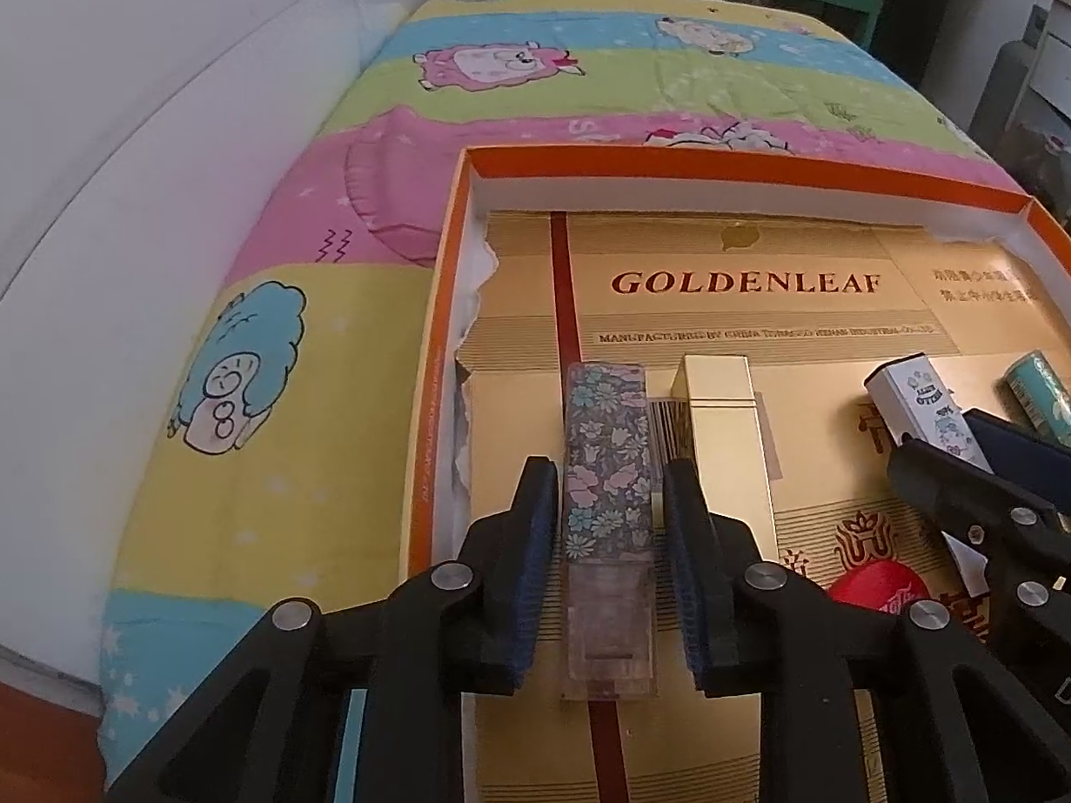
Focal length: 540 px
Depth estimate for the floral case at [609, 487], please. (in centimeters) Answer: 11.5 cm.
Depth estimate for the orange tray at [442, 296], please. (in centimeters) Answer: 14.3 cm.
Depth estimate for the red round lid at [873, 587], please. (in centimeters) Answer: 11.0 cm.
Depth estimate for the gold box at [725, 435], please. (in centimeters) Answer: 12.7 cm.
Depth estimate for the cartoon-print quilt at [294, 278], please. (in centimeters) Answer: 17.9 cm.
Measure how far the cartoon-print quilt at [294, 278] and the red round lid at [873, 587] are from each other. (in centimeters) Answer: 21.5 cm.
